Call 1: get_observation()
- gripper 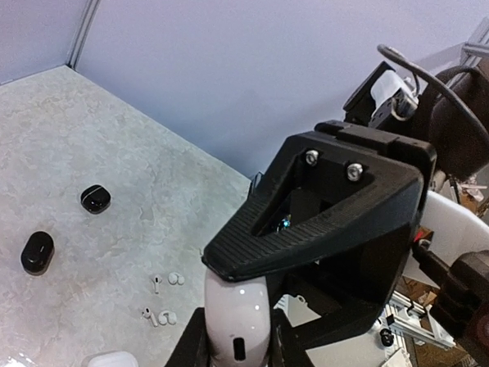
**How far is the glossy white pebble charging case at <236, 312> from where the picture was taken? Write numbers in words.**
seven centimetres

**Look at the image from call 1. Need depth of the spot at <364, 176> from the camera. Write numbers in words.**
ten centimetres

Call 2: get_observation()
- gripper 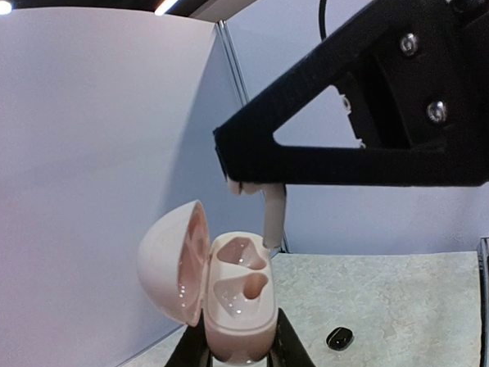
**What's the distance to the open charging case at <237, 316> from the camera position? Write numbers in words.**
seven centimetres

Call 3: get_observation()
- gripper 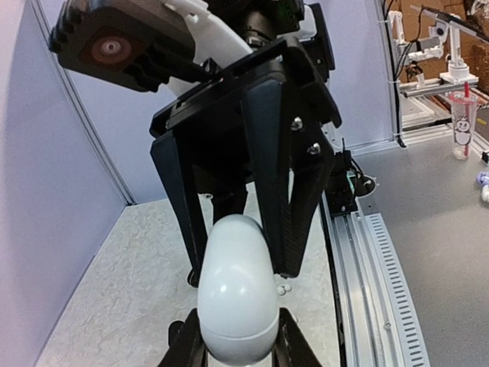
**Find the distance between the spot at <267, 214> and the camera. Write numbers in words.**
ten centimetres

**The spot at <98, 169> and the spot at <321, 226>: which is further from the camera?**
the spot at <98, 169>

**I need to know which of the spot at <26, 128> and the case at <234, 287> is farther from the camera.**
the spot at <26, 128>

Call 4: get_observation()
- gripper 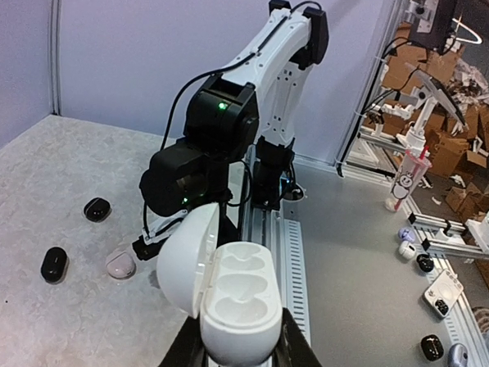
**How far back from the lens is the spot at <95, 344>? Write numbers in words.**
thirty-one centimetres

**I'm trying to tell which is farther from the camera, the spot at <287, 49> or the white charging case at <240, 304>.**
the spot at <287, 49>

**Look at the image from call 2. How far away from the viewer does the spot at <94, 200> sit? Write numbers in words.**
sixty centimetres

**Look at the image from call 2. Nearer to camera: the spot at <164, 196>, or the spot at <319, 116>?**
the spot at <164, 196>

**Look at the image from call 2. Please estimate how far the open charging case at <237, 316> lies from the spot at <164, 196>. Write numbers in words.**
seventy-one centimetres

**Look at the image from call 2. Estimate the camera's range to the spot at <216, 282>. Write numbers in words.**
eight centimetres

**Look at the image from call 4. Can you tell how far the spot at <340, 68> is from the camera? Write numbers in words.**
seventy-three centimetres

